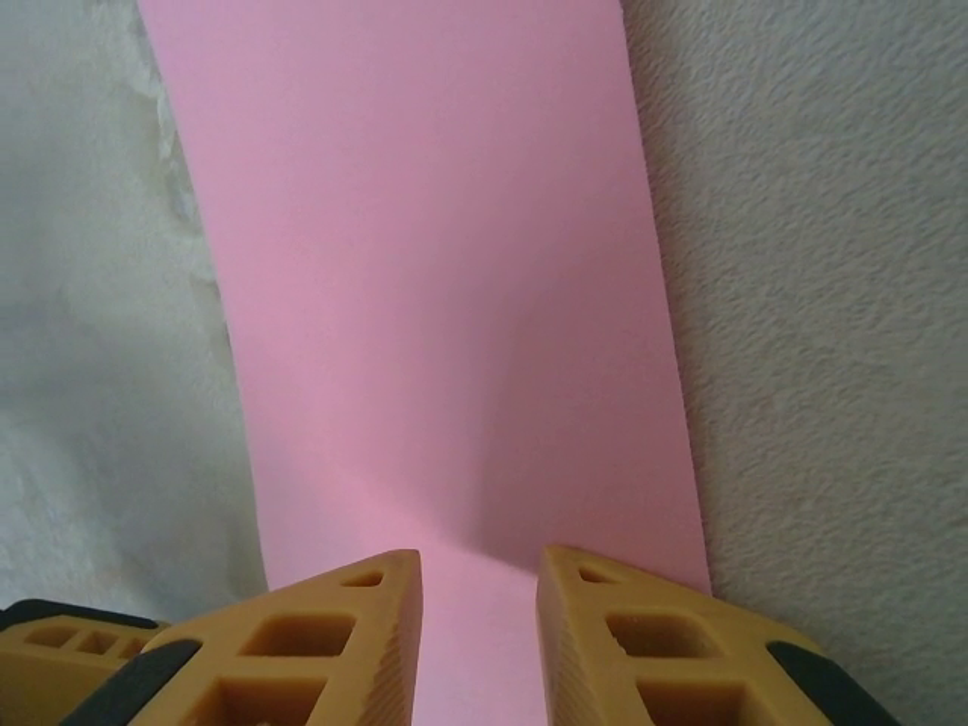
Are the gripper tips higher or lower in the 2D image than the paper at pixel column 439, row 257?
Lower
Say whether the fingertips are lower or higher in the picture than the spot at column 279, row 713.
Higher
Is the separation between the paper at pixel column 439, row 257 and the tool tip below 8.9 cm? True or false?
True
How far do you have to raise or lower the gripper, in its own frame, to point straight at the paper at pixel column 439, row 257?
Up 4.6 cm
